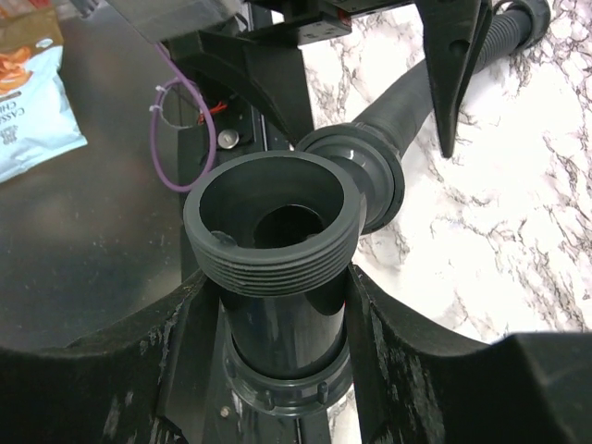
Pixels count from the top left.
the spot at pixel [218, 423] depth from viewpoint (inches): 15.5
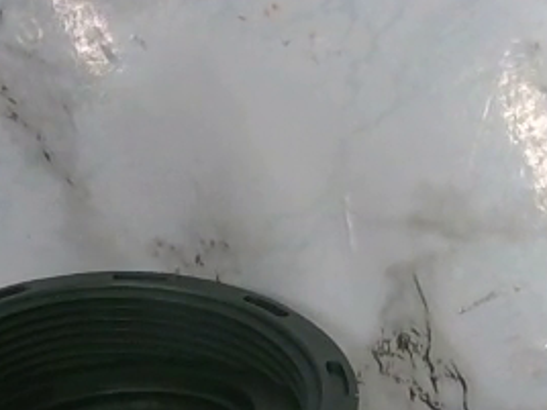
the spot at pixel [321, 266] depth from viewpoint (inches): 5.9
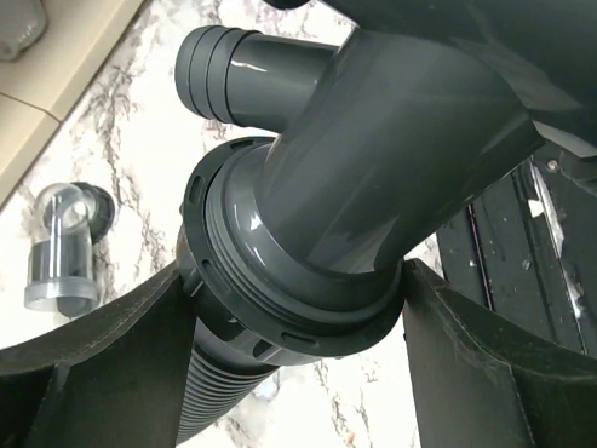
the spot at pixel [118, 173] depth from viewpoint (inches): 19.7
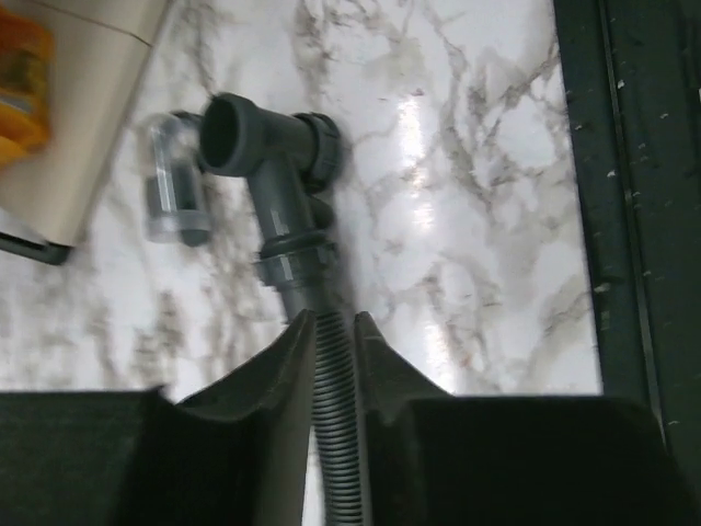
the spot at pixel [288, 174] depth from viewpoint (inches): 12.7
